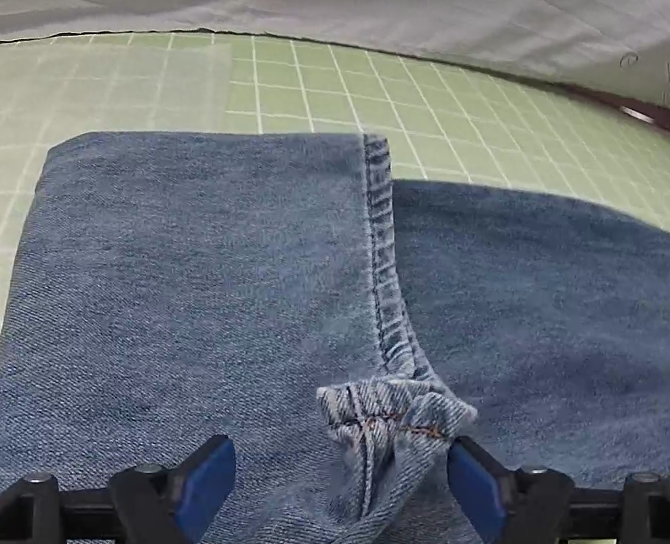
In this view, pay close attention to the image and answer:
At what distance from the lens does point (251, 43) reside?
0.41 meters

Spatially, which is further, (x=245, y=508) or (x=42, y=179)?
(x=42, y=179)

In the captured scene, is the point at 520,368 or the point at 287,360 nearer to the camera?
the point at 287,360

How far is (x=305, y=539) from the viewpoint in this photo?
13.7 centimetres

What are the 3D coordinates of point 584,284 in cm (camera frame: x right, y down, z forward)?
(15.1, 0.5, 28.0)

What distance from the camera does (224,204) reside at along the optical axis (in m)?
0.23

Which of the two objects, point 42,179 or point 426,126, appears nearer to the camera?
point 42,179

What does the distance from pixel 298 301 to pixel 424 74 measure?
13.52 inches

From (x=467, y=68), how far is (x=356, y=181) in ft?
1.14

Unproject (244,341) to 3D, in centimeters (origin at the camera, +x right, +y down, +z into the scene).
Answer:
(-3.4, 2.6, 18.7)

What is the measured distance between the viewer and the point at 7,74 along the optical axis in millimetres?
299

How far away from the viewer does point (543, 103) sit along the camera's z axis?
1.680ft

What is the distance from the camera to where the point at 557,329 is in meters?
0.24

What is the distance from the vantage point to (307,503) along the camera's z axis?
0.491ft

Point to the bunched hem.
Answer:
[393,410]

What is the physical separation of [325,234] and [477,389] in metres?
0.10

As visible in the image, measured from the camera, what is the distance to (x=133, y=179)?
0.23m

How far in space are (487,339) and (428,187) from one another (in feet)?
0.32
